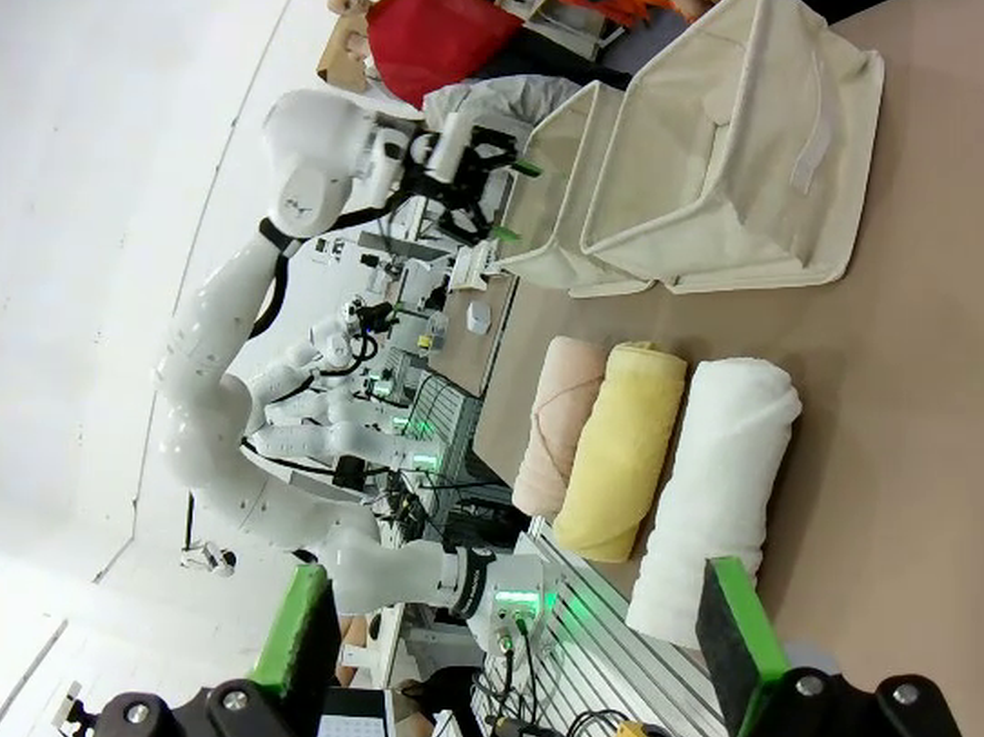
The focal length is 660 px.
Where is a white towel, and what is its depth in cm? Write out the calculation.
Position in the image: (741, 400)
Edges: (678, 643), (757, 359)
Size in the image = √((757 − 678)² + (643 − 359)²) = 295 px
Real size ≈ 20.9 cm
Distance from the camera = focal length × real size / size in the image = 660 × 20.9 / 295 = 46.8 cm
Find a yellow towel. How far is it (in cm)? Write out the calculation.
Position in the image: (625, 440)
Edges: (589, 558), (653, 346)
Size in the image = √((653 − 589)² + (558 − 346)²) = 221 px
Real size ≈ 21.3 cm
Distance from the camera = focal length × real size / size in the image = 660 × 21.3 / 221 = 63.6 cm
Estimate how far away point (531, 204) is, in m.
0.95
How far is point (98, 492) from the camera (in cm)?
429.8
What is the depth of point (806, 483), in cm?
45.1
